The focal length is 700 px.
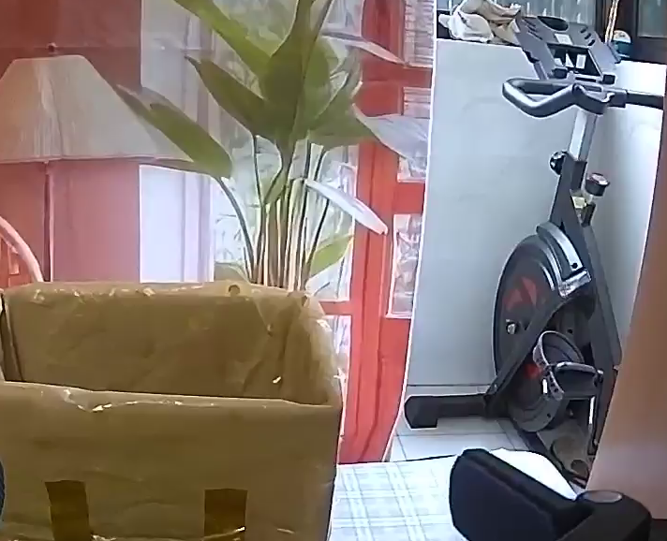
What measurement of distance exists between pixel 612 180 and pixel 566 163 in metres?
0.134

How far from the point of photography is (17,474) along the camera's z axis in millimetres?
436

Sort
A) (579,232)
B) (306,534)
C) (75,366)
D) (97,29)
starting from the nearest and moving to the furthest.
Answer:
(306,534) → (75,366) → (97,29) → (579,232)

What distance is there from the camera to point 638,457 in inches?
26.73

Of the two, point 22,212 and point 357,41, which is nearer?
point 22,212

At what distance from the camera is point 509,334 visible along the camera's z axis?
1780 millimetres

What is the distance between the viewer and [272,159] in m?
0.852

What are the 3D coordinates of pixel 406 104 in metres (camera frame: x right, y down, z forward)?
(0.099, -0.218, 0.905)

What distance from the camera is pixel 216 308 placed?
629 millimetres

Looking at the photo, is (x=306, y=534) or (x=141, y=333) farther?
(x=141, y=333)

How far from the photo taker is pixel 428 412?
1864 mm

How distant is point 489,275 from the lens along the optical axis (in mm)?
1964

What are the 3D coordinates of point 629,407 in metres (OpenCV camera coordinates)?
(0.328, 0.145, 0.707)

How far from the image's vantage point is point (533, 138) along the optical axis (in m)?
1.879

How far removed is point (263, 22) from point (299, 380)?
449 mm

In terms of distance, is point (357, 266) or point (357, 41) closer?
point (357, 41)

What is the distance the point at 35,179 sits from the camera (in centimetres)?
73.7

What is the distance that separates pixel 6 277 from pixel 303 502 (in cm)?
48.7

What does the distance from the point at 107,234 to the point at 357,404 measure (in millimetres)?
438

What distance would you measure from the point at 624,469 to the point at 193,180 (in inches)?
23.59

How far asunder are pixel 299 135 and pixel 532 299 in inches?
39.22

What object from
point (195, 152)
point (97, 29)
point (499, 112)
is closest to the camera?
point (97, 29)

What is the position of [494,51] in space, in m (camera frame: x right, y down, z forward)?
(0.446, -0.585, 1.798)
